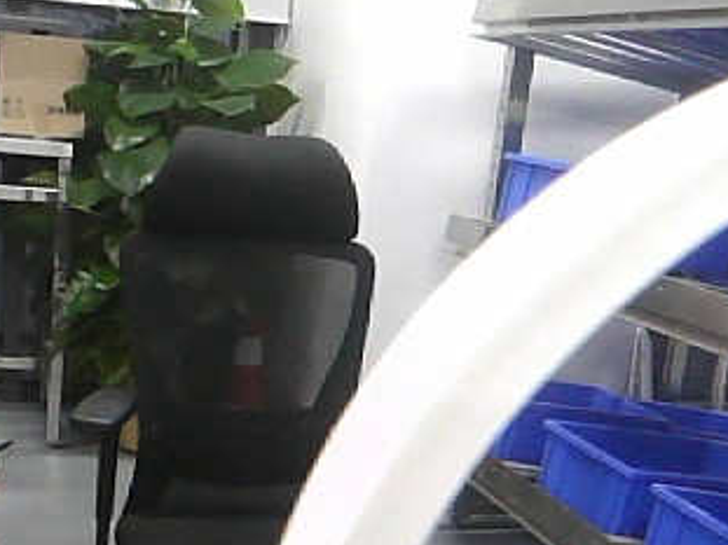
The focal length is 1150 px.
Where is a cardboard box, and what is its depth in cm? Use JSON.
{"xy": [40, 69], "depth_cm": 324.3}
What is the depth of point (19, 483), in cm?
327.9
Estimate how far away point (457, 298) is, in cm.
8.6
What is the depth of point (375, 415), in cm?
8.5
